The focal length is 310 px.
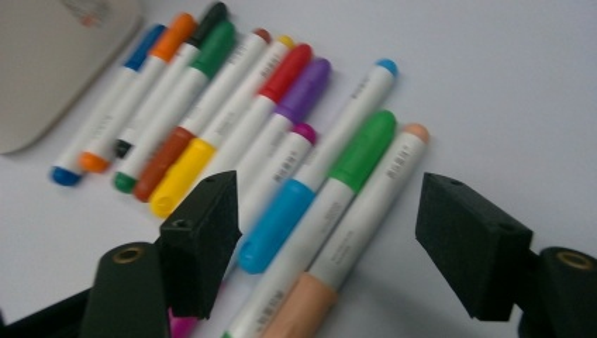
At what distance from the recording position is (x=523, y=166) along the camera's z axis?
14.6 cm

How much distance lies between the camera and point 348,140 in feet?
0.54

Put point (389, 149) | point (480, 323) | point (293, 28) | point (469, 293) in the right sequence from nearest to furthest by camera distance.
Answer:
point (469, 293) → point (480, 323) → point (389, 149) → point (293, 28)

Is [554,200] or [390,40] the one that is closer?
[554,200]

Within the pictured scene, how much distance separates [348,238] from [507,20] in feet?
0.55

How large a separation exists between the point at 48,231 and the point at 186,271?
17.8cm

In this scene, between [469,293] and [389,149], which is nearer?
[469,293]

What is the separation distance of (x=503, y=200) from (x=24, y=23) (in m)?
0.29

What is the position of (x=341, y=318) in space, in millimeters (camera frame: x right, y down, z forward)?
(19, 66, 134)

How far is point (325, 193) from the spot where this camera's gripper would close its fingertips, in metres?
0.04

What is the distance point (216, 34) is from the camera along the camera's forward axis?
0.21 metres

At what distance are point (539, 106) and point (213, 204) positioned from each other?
0.563ft

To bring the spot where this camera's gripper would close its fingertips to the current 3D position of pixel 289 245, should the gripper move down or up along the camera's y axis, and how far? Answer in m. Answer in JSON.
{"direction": "down", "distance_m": 0.029}

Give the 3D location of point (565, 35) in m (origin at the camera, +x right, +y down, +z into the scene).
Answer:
(0.151, -0.075, 0.172)

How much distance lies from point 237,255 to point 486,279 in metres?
0.11

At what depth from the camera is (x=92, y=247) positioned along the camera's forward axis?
177mm

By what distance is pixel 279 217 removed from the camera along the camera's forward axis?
5.75 inches

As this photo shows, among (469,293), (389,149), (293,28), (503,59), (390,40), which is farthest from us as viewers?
(293,28)

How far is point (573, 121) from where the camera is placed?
0.493 feet

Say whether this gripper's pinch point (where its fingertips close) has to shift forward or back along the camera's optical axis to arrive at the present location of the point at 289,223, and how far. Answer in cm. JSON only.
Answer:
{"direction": "forward", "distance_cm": 3.3}

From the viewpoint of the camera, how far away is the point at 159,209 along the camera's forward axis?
16.4cm

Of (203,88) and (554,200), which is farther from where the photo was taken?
(203,88)

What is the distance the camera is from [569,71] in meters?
0.16

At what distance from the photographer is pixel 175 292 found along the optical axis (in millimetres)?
70

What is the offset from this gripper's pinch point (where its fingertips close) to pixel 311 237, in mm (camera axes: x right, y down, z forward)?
(-3, 25, 28)

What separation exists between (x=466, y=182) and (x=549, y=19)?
0.391 ft

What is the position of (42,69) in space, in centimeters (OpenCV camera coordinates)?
(-17.1, -6.7, 20.4)
